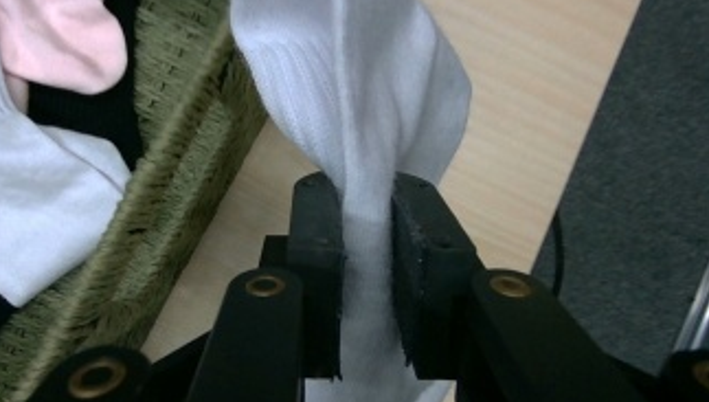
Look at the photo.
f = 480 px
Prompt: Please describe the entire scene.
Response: A black two-jawed gripper is grasping a white sock above a light wood-grain surface. To the left is a green woven basket containing white, pink and black fabric items. A dark grey textured surface is visible on the right.

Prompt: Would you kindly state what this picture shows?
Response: The picture shows a white sock pinched between the jaws of a black gripper, with a woven basket of clothing items to the left.

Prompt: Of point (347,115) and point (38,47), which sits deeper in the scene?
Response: point (38,47)

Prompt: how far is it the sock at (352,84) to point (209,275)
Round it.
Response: 19cm

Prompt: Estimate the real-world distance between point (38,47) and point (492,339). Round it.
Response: 26cm

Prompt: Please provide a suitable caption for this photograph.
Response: A black gripper holds a white sock beside a woven basket.

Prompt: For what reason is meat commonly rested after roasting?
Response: Resting allows the meat to retain more of its juices when it is carved.

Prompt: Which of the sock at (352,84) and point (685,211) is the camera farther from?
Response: point (685,211)

